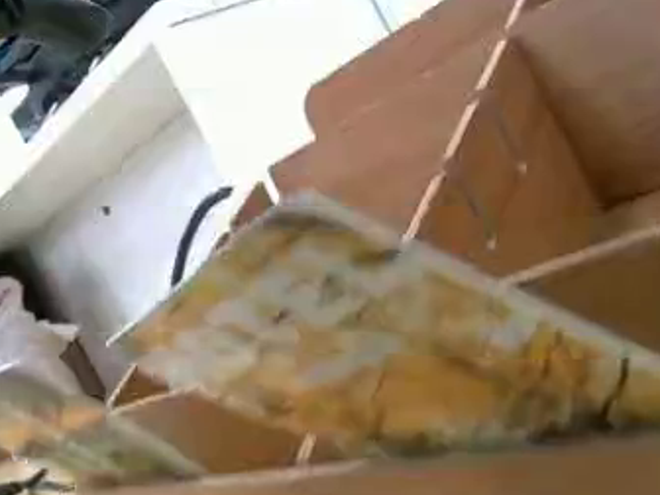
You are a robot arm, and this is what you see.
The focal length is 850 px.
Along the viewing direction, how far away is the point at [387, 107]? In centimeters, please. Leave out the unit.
26.6

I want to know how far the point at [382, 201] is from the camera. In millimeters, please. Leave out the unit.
278

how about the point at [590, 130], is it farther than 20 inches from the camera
no

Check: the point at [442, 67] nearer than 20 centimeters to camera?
no

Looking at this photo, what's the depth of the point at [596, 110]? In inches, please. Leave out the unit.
8.8

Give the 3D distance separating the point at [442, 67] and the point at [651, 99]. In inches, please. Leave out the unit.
2.3

